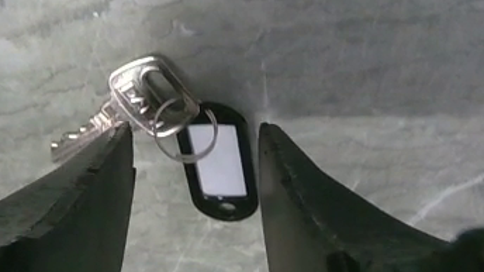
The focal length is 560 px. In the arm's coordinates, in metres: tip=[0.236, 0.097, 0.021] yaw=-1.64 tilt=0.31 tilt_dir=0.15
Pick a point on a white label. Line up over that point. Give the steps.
White label: pixel (218, 161)
Spot straight below the gripper: (197, 110)
Gap right in the picture ≈ 0.005 m
Gap up in the picture ≈ -0.021 m
Picture right, in the arm's axes = (cos(yaw), sin(yaw)) = (cos(-1.64), sin(-1.64)) = (-0.069, -0.998)
Picture up, in the arm's axes = (-sin(yaw), cos(yaw)) = (0.998, -0.069)
Move = gap right × picture right + gap up × picture up = 0.005 × (-0.069, -0.998) + (-0.021) × (0.998, -0.069) = (-0.021, -0.004) m
Target = tip + move = (0.236, 0.097) + (-0.021, -0.004) = (0.215, 0.093) m
Length of the move = √((-0.021)² + (-0.004)²) = 0.021 m
Already lined up (within 0.02 m)? 0.021 ≥ 0.02, so no
